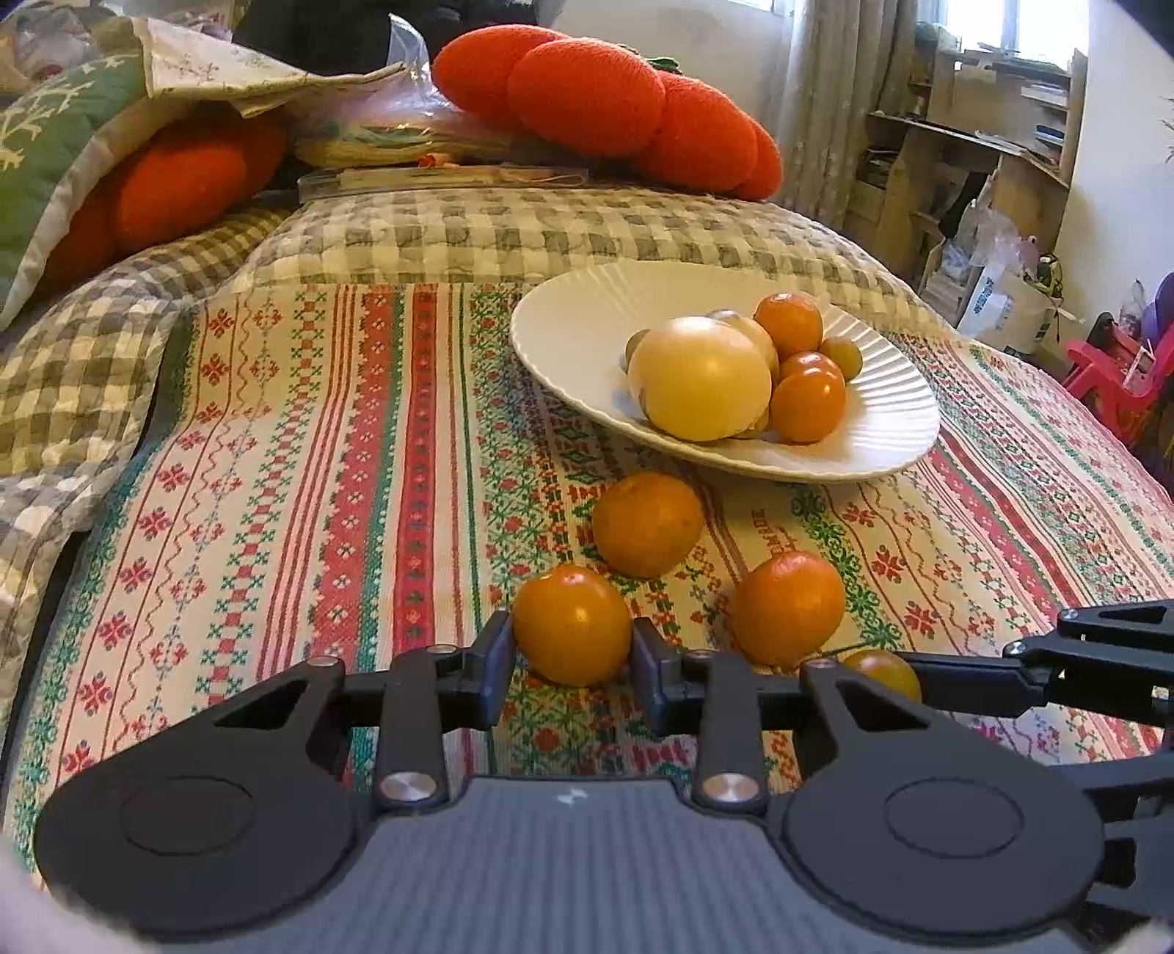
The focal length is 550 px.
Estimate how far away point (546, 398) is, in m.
0.274
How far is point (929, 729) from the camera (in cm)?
6.2
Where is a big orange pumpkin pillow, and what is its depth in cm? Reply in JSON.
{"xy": [602, 103], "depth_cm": 35.1}
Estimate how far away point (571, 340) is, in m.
0.262
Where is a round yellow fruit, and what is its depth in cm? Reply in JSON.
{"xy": [698, 379], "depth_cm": 18.7}
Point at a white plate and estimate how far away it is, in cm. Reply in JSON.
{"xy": [881, 412], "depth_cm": 23.8}
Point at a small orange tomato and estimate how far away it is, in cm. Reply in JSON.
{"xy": [573, 624], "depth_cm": 13.9}
